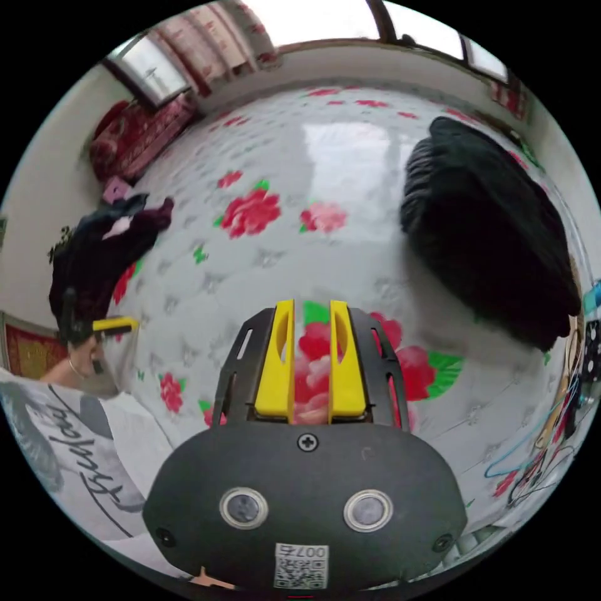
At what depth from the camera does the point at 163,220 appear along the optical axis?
0.443 meters

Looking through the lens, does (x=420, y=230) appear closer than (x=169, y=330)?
Yes

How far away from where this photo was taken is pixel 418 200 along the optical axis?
0.174 m

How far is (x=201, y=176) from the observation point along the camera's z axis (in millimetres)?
492

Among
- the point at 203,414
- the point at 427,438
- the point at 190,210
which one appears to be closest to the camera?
the point at 427,438

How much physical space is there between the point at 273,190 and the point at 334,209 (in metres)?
0.164

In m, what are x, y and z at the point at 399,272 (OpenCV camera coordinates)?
(0.158, -0.054, 0.257)

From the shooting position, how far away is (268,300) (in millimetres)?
293

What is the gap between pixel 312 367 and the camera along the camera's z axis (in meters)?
0.252

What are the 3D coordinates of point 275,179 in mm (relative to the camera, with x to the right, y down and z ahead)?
(-67, -320, 379)

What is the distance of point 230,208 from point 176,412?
0.491 meters

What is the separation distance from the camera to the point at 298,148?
15.91 inches

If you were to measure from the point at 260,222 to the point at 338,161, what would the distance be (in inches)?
10.30

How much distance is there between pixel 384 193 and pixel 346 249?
166mm

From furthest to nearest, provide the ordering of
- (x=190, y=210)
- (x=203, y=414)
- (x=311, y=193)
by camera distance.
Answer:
(x=190, y=210) > (x=311, y=193) > (x=203, y=414)

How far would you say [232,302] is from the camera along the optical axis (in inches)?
12.14

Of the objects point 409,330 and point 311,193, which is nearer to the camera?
point 409,330

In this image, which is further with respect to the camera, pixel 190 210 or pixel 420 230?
pixel 190 210

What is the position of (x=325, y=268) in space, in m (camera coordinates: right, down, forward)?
(0.040, -0.062, 0.286)

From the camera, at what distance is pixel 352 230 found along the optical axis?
0.966ft

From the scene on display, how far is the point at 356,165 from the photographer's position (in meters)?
0.337

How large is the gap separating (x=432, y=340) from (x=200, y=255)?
0.484 metres

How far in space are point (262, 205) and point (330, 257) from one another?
21.3cm
